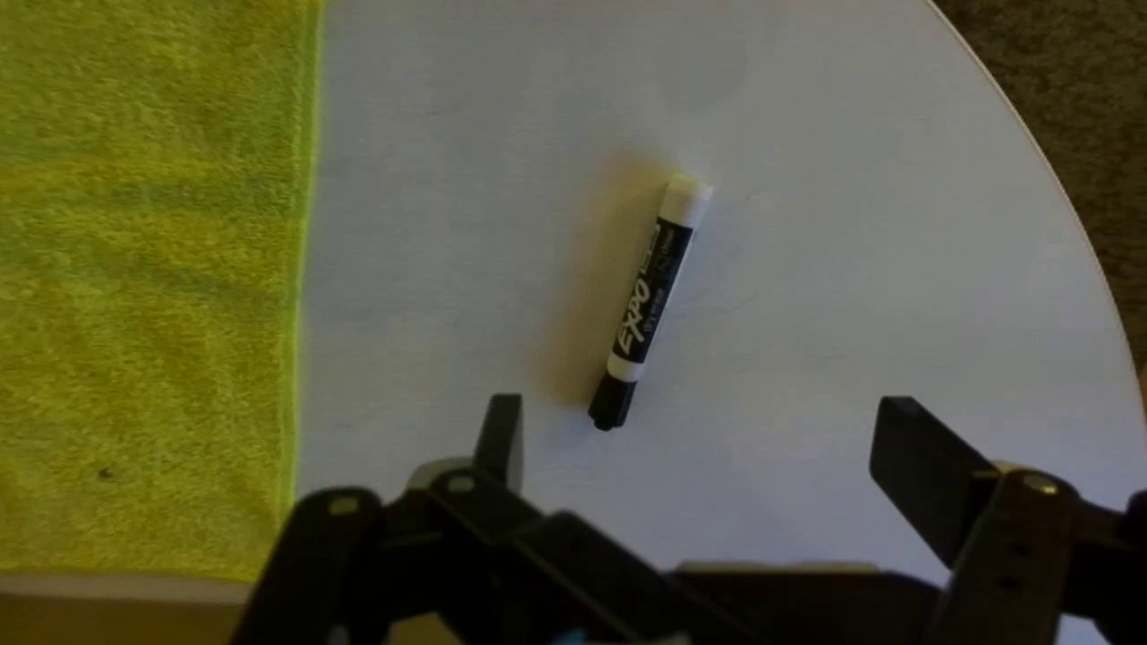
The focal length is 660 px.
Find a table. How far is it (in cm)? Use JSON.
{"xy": [832, 224], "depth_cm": 30.7}
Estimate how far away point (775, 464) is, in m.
0.358
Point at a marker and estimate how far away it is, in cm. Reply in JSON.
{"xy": [650, 286], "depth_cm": 29.3}
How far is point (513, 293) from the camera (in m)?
0.297
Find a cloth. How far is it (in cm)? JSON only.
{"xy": [143, 296], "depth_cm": 27.2}
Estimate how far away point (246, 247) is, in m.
0.270
